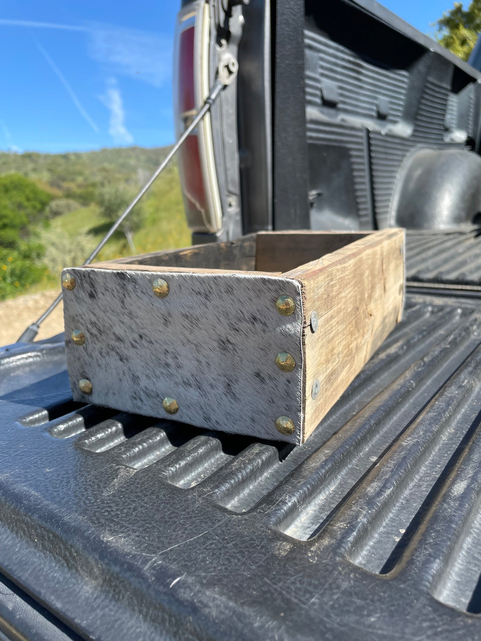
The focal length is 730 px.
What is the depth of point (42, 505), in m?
0.565
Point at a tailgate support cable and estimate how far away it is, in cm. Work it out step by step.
Position in the image: (215, 91)
Opposite edges: (26, 342), (236, 61)
Span in pixels = √((236 − 26)² + (342 − 61)²) = 351 px
Real span ≈ 47.6 cm
Distance from the camera = focal length × real span / span in pixels = 730 × 47.6 / 351 = 99.0 cm
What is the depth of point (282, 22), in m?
1.046
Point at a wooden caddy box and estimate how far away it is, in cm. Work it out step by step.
Position in the image: (234, 329)
Opposite edges: (67, 354), (401, 303)
Span in pixels = √((401 − 67)² + (354 − 303)²) = 338 px
Real span ≈ 29.9 cm
Distance from the camera = focal length × real span / span in pixels = 730 × 29.9 / 338 = 64.6 cm
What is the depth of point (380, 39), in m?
1.330
